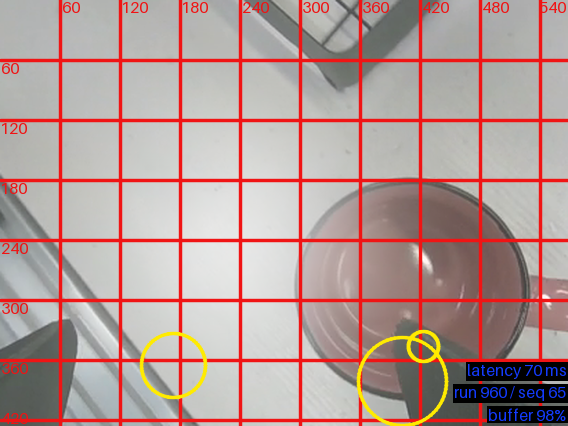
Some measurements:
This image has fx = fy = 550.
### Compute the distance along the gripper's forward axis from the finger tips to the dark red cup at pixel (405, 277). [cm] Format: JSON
{"estimate_cm": 11}

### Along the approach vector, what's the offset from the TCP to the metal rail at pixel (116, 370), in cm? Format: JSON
{"estimate_cm": 9}

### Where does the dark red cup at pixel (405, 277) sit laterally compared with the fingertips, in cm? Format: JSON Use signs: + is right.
{"right_cm": 10}

